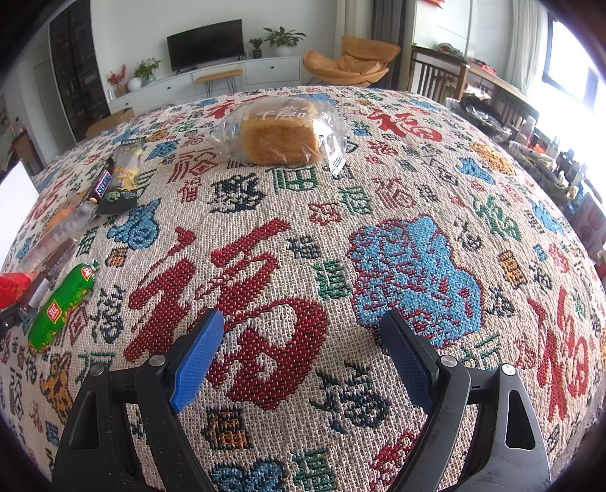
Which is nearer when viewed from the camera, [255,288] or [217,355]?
[217,355]

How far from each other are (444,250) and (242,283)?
0.128 meters

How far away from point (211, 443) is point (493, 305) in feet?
0.560

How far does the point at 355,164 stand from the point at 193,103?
0.391 metres

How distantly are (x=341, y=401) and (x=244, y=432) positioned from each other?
44 mm

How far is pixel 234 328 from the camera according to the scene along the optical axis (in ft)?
0.351

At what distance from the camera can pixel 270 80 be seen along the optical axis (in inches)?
76.04

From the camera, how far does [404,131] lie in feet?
0.821

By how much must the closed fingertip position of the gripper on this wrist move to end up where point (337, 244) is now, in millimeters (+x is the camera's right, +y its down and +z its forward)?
(21, -40, 9)

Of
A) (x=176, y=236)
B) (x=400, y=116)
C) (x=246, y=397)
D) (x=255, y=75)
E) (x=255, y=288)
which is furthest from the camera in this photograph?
(x=255, y=75)

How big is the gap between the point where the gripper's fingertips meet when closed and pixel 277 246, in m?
0.043

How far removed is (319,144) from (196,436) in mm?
194

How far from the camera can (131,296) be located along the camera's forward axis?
11.5 cm

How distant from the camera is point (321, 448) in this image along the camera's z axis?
0.072 metres

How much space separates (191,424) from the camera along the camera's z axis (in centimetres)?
7.6

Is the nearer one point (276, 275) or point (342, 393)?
point (342, 393)

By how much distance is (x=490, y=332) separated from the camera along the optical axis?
9.6 centimetres

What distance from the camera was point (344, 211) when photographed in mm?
157

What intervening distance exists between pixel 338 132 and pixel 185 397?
0.200 meters

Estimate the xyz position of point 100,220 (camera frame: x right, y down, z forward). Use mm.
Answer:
(-190, -30, 160)

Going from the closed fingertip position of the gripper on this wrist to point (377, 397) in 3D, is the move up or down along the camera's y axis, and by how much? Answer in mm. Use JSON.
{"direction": "down", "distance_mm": 28}

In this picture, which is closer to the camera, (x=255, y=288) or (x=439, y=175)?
(x=255, y=288)

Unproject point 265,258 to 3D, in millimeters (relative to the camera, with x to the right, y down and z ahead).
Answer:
(-20, 4, 132)

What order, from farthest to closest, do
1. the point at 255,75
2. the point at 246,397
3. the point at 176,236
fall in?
the point at 255,75 → the point at 176,236 → the point at 246,397

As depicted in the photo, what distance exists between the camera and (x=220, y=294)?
0.118 meters

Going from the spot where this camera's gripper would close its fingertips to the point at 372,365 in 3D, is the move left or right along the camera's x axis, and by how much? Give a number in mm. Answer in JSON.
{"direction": "right", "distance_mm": 32}

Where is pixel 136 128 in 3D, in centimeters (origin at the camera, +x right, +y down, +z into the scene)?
(-31.2, -23.4, 31.9)
